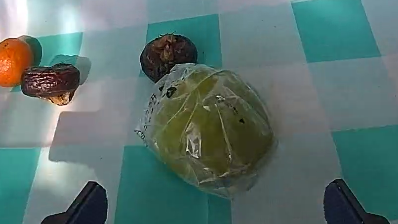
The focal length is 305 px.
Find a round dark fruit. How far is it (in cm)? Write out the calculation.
Location: (169, 56)
Opposite edges: (141, 67), (192, 42)
Size in pixels = √((192 - 141)² + (67 - 42)²) = 57 px
Actual size ≈ 3.6 cm
Distance = focal length · actual size / size in pixels = 305 · 3.6 / 57 = 19.3 cm
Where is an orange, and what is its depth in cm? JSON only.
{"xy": [8, 62], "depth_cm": 19.0}
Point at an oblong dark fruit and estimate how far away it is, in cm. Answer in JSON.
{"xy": [49, 81], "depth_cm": 16.8}
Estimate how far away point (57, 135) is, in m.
0.171
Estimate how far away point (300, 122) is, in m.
0.164
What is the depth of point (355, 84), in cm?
17.8
